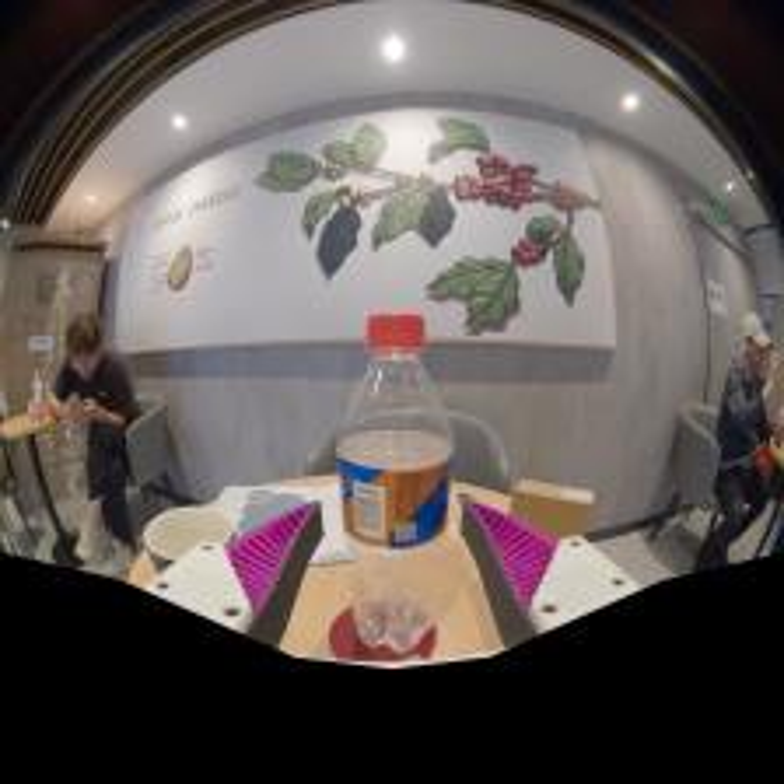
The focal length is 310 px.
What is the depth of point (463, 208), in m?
1.073
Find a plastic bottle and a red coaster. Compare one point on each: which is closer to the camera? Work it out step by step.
Plastic bottle: pixel (397, 442), depth ~ 13.1 cm
Red coaster: pixel (344, 642), depth ~ 18.4 cm
Depths: 13.1 < 18.4
Answer: plastic bottle
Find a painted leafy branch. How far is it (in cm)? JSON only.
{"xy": [488, 288], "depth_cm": 112.0}
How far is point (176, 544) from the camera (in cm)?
16.4
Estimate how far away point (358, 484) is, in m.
0.137
